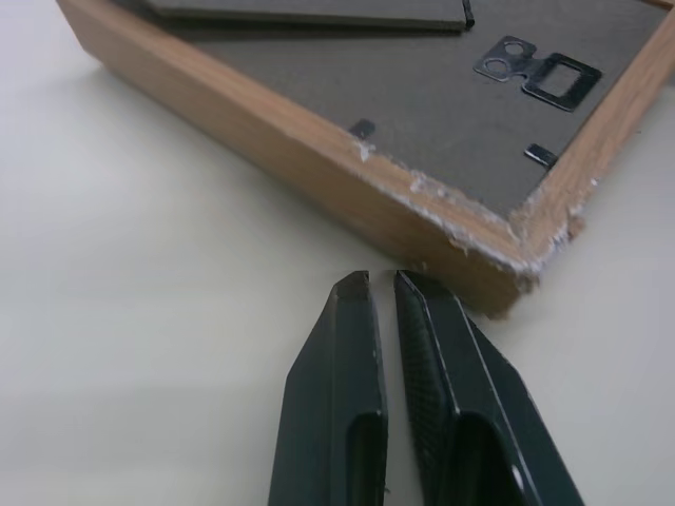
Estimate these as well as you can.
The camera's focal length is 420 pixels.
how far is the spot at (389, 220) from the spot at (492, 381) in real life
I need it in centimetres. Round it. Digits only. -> 4
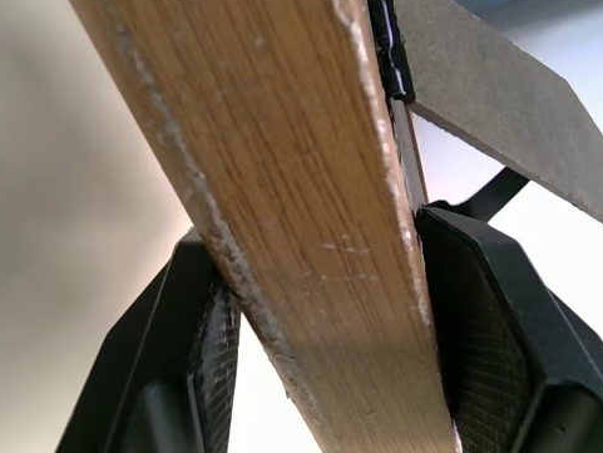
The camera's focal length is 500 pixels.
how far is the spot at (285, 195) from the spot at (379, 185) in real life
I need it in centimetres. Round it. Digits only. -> 1
